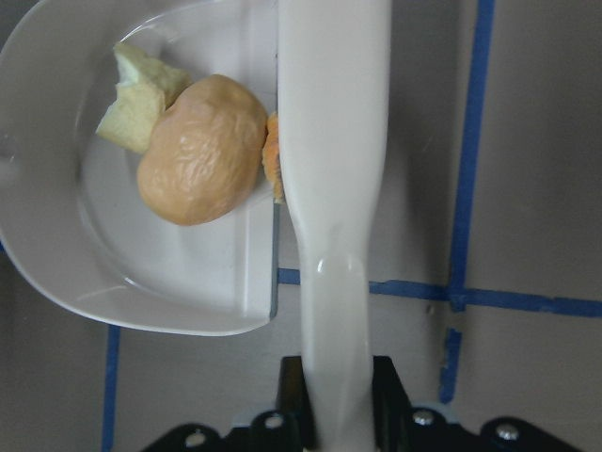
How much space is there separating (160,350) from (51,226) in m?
0.117

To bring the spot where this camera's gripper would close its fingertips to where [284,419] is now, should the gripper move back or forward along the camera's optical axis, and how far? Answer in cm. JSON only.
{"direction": "back", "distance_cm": 4.6}

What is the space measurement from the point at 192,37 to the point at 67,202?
0.487ft

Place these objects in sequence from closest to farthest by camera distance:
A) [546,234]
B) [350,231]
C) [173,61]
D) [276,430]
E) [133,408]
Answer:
[276,430] → [350,231] → [546,234] → [173,61] → [133,408]

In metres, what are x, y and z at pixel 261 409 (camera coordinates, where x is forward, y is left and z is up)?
(0.120, 0.011, -0.050)

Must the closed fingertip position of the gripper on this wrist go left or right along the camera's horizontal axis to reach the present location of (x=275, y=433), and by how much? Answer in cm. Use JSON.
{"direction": "left", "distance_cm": 1.9}

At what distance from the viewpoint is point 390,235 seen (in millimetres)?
279

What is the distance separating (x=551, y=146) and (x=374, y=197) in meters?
0.166

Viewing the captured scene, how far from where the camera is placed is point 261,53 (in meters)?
0.287

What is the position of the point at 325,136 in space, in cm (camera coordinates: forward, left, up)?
(15.1, -0.8, 3.1)

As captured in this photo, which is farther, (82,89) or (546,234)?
(82,89)

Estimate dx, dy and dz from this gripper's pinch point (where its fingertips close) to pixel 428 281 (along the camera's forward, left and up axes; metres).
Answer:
(0.115, -0.067, 0.023)

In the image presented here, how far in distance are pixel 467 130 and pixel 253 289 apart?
17.1 centimetres

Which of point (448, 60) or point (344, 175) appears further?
point (448, 60)

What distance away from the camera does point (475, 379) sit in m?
0.273

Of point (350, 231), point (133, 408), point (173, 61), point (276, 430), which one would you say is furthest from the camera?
point (133, 408)

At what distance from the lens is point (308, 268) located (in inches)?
5.94

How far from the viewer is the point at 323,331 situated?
0.148 meters

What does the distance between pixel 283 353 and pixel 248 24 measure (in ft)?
0.723

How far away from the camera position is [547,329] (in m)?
0.263

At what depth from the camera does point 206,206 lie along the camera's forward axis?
0.817ft

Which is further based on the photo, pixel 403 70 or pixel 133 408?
pixel 133 408

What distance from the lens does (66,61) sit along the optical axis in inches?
11.96

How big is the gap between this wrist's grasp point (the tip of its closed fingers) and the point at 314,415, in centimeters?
1.6

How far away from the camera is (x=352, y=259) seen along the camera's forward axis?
0.491ft

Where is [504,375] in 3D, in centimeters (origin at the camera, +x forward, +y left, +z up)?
(26.9, -12.4, -9.2)

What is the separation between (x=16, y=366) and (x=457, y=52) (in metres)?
0.391
